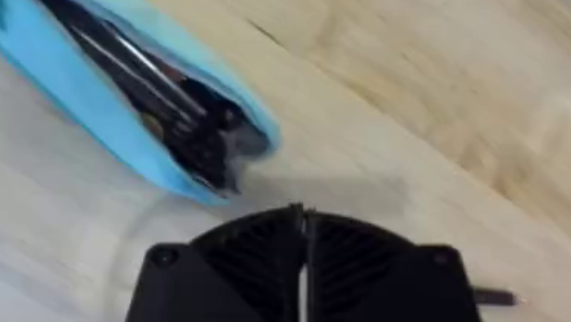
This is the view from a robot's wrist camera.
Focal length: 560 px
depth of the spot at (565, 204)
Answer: 0.460 meters.
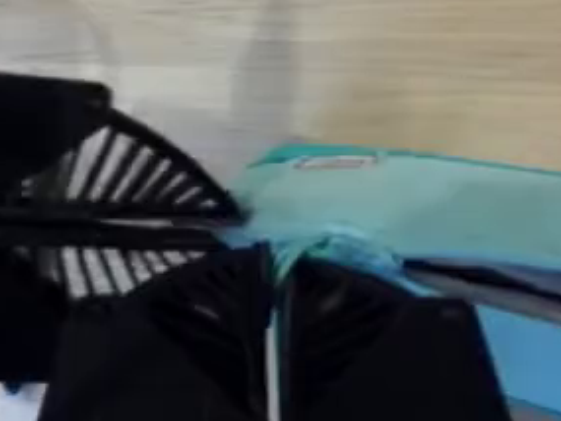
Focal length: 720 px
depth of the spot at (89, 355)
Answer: 0.136 meters.
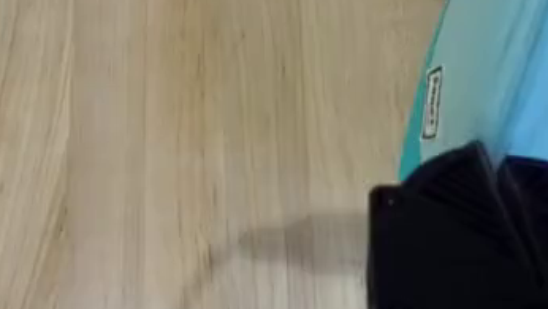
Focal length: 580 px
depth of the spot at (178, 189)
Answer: 0.324 meters.
